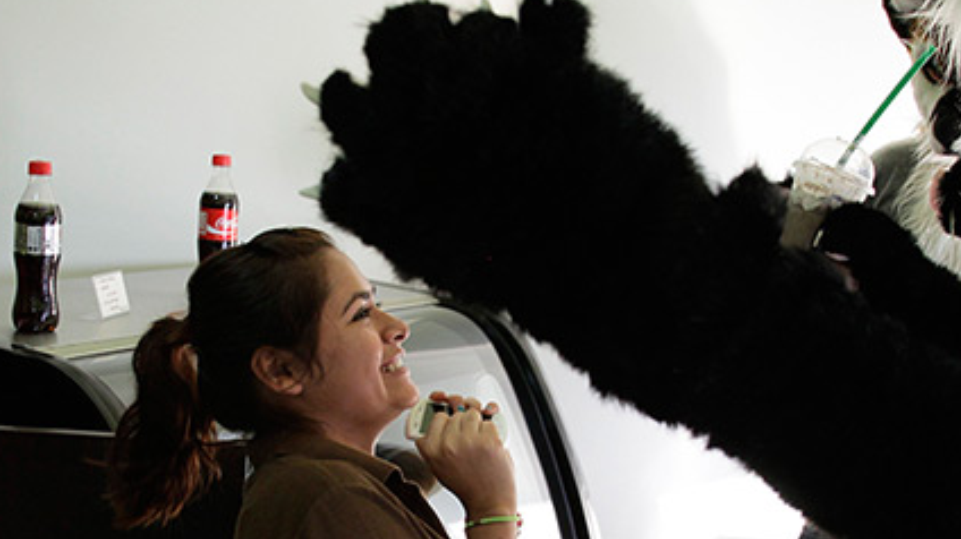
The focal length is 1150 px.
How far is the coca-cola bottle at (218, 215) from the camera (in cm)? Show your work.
Endpoints: (218, 154), (218, 253)
Actual size ≈ 16.8 cm
Size in the image = 253 − 154 = 99 px
Distance from the camera = focal length × actual size ÷ size in the image = 1150 × 16.8 ÷ 99 = 195.2 cm
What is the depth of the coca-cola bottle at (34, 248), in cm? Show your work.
Endpoints: (37, 159), (36, 336)
Actual size ≈ 25.3 cm
Size in the image = √((37 − 36)² + (336 − 159)²) = 177 px
Distance from the camera = focal length × actual size ÷ size in the image = 1150 × 25.3 ÷ 177 = 164.4 cm
